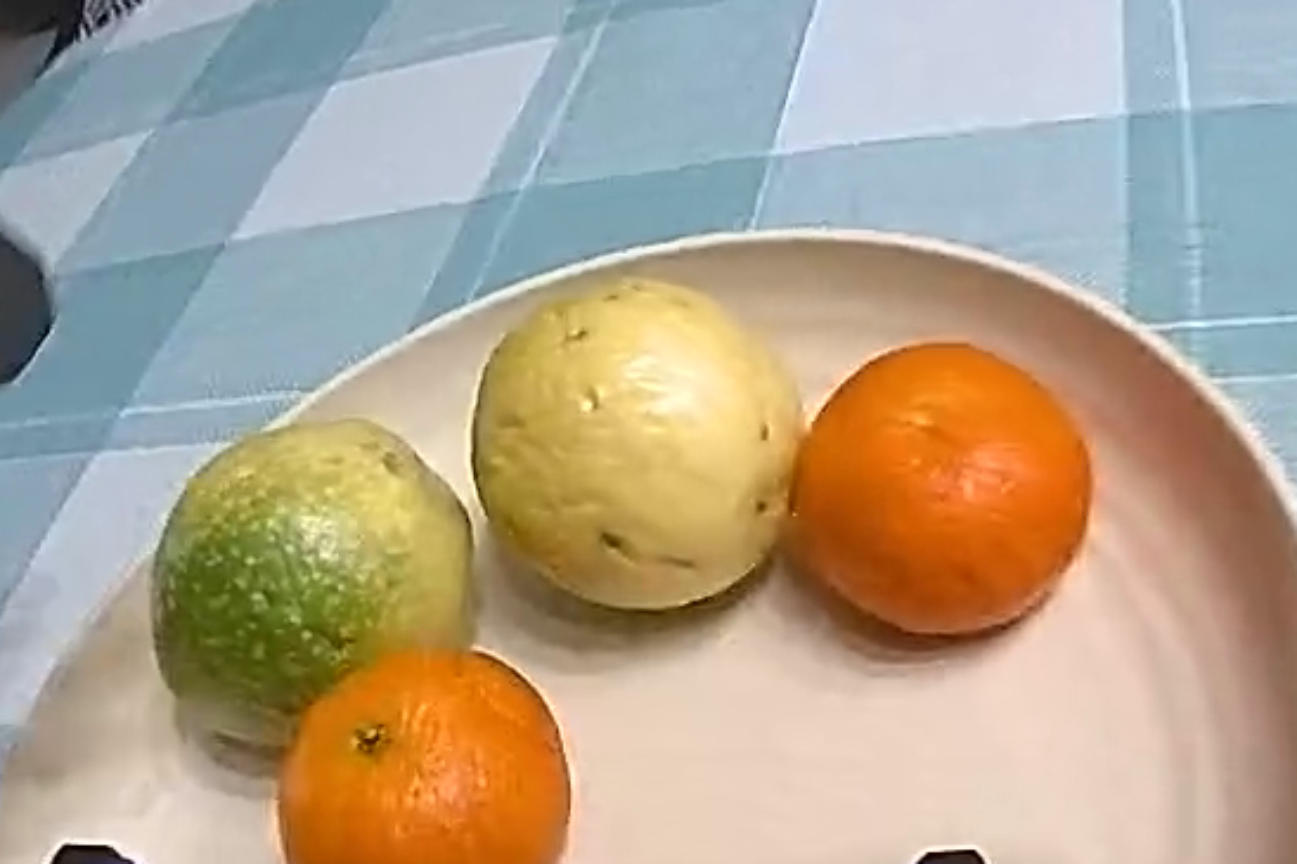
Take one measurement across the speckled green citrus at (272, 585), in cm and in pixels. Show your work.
Physical size ≈ 5.3 cm
Endpoints: (156, 648), (452, 490)
Apparent size = sqrt((452 - 156)^2 + (648 - 490)^2) = 336 px
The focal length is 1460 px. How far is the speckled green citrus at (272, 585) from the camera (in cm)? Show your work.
Depth = focal length * physical size / apparent size = 1460 * 5.3 / 336 = 23.0 cm
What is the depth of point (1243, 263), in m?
0.234
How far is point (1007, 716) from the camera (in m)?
0.193
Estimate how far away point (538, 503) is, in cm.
20.9
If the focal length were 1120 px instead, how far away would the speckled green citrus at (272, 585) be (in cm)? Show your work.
Depth = focal length * physical size / apparent size = 1120 * 5.3 / 336 = 17.7 cm
